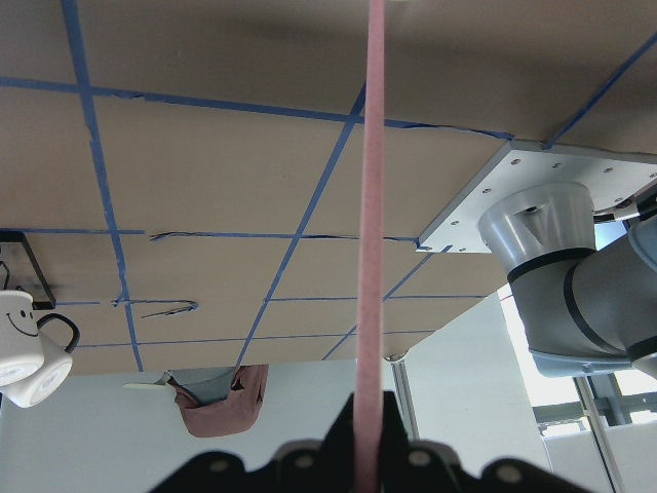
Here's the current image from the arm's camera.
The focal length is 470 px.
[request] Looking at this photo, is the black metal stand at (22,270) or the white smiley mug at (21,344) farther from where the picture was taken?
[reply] the black metal stand
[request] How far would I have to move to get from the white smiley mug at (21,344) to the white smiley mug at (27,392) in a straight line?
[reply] 11.6cm
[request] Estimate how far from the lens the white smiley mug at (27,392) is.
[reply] 61.0cm
